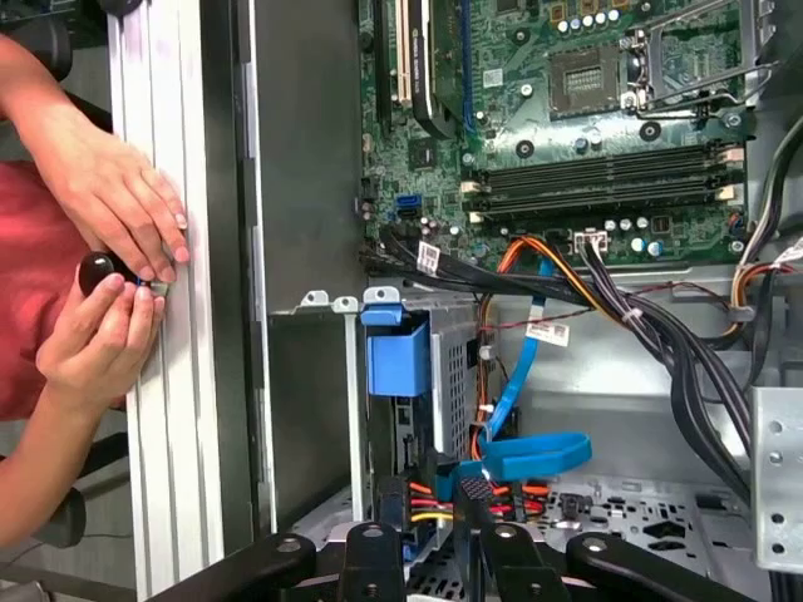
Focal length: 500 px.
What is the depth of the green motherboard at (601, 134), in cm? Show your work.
Real size ≈ 24.7 cm
Endpoints: (363, 134), (749, 134)
Size in pixels = 749 − 363 = 386 px
Depth = focal length × real size / size in pixels = 500 × 24.7 / 386 = 32.0 cm
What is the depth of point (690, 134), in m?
0.29
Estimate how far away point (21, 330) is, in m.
0.57
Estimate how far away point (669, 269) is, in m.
0.31
